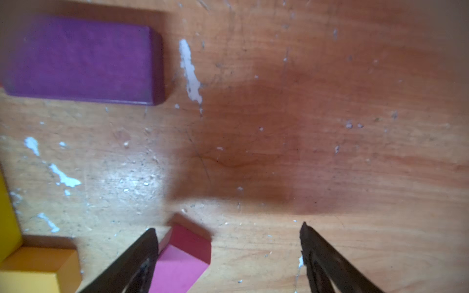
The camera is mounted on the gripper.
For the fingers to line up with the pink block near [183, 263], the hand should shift 28 millimeters left.
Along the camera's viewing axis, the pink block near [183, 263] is 96 millimeters out.
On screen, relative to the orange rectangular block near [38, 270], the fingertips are higher.
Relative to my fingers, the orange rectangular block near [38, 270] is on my left.
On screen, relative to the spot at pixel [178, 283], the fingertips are higher.
